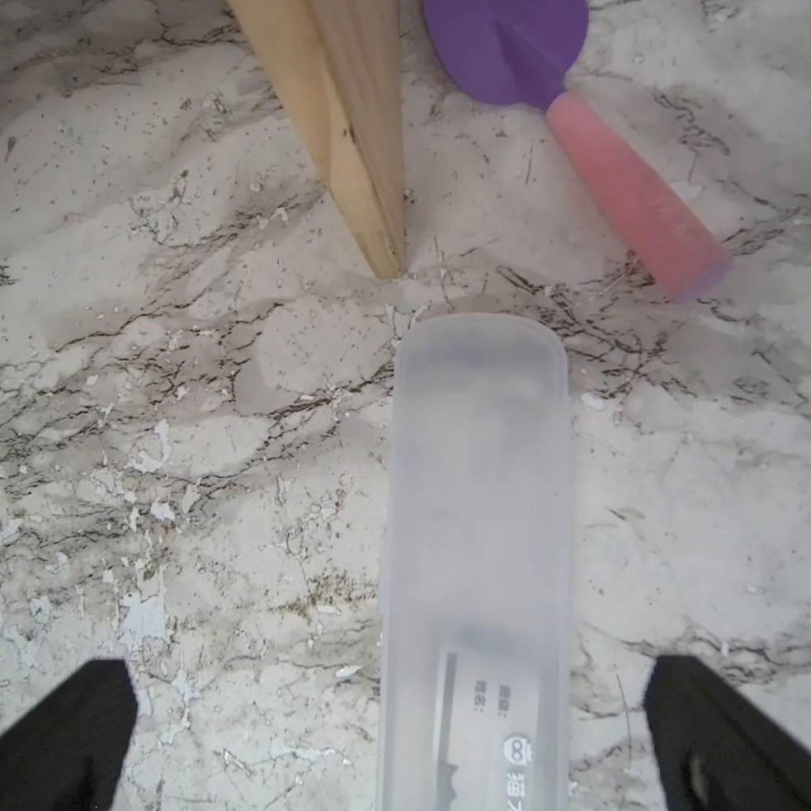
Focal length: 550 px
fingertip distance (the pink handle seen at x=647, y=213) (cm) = 20.1
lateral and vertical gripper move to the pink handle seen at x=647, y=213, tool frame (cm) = 10.7 to the right / 4.5 up
